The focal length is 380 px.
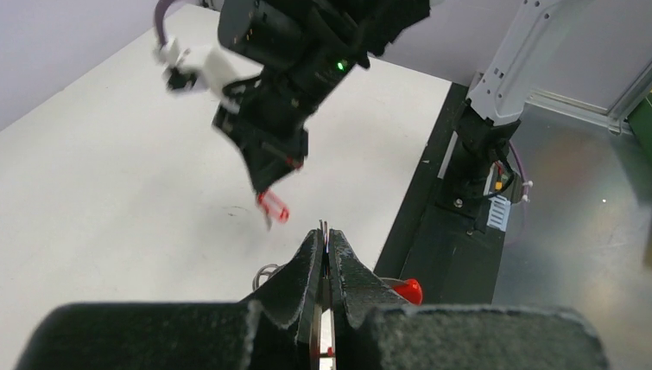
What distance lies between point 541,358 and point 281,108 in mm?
332

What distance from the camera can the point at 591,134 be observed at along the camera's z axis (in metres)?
0.73

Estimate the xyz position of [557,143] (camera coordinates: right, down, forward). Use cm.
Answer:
(44.7, -7.9, 71.1)

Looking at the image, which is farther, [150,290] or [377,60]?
[377,60]

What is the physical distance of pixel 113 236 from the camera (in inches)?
21.80

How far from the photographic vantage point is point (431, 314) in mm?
32

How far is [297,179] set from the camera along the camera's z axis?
63.2cm

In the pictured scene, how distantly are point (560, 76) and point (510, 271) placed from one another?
46.8 cm

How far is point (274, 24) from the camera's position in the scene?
11.42 inches

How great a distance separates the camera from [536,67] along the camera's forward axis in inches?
17.79

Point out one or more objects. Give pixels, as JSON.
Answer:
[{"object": "thin metal keyring", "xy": [324, 230]}]

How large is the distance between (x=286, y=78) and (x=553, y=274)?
0.48m

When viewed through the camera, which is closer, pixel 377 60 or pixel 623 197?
pixel 623 197

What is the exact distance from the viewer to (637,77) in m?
0.70

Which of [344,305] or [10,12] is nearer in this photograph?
[344,305]

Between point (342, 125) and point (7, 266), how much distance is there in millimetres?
561

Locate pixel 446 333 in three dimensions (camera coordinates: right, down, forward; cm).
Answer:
(1.0, 1.3, 3.1)

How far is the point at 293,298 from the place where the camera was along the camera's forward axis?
79mm
